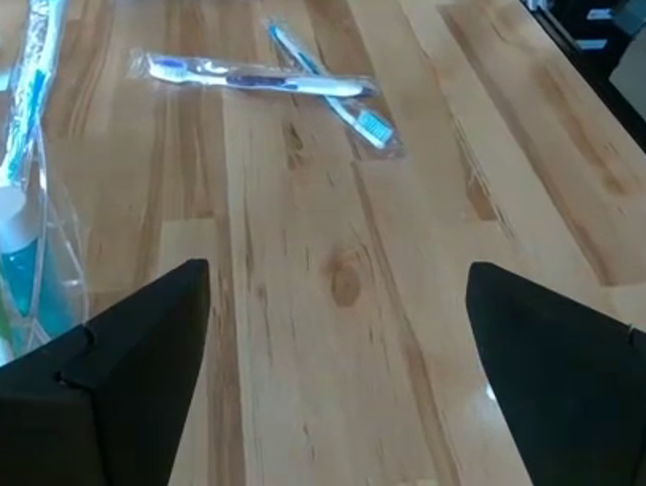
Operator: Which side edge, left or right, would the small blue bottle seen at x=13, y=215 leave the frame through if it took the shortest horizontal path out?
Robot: left
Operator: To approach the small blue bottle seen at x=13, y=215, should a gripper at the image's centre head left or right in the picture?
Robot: left
